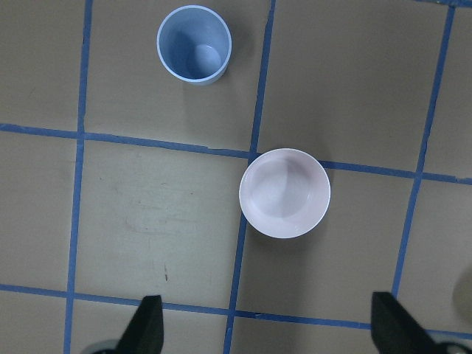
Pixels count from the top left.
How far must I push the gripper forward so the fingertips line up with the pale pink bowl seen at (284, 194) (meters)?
0.328 m
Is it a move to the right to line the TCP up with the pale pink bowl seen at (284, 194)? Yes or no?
yes
